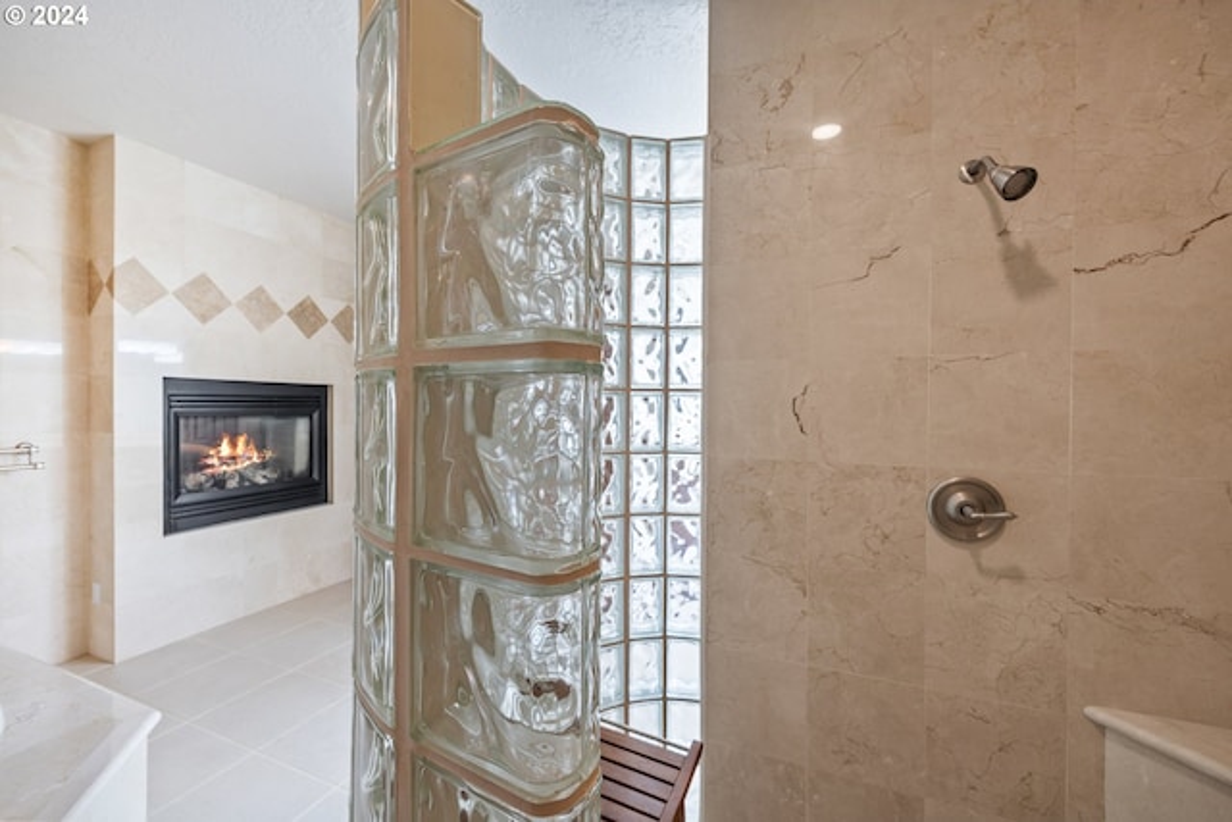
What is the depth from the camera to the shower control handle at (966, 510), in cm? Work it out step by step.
Opposite edges: (927, 514), (1017, 515)
True size parallel to the image plane ≈ 18.3 cm
Apparent size = √((1017 - 927)² + (515 - 514)²) = 90 px
Focal length ≈ 530 px
Distance = focal length × true size / apparent size = 530 × 18.3 / 90 = 107.8 cm
